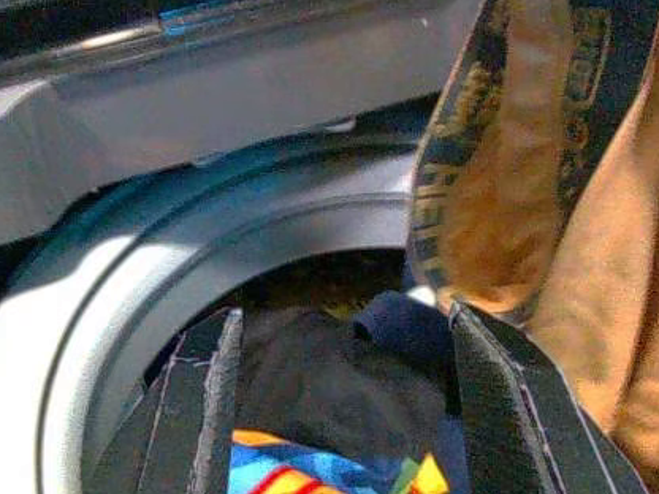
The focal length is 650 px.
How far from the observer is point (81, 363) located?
34.5 cm

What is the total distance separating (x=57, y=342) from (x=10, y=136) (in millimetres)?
129

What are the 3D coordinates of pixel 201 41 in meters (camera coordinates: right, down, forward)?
(-0.056, -0.089, 0.277)

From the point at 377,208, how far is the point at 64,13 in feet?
0.75

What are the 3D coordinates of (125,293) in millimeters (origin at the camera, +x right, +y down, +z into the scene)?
(-119, 27, 367)

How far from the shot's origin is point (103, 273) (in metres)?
0.36

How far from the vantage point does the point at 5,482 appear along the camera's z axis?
0.966 ft

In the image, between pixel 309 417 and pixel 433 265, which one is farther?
pixel 309 417

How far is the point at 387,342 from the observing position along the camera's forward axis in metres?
0.40

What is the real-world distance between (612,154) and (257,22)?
0.532ft

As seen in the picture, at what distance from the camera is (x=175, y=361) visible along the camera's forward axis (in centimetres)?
8.7

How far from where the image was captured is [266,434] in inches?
14.28

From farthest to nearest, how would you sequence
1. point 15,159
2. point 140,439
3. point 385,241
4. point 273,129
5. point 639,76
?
point 385,241, point 273,129, point 15,159, point 639,76, point 140,439

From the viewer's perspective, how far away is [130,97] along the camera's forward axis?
10.97 inches

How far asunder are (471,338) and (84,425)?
30.1 cm

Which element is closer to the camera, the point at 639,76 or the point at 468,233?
the point at 639,76

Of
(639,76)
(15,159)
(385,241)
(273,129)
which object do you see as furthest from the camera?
(385,241)

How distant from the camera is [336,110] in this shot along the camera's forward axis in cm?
34.0

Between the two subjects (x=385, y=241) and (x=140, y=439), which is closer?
(x=140, y=439)

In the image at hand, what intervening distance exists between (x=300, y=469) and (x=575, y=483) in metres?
0.28

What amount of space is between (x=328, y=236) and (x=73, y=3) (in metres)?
0.22

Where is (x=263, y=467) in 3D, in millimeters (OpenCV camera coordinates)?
(-35, 115, 335)

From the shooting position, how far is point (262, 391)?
393 millimetres
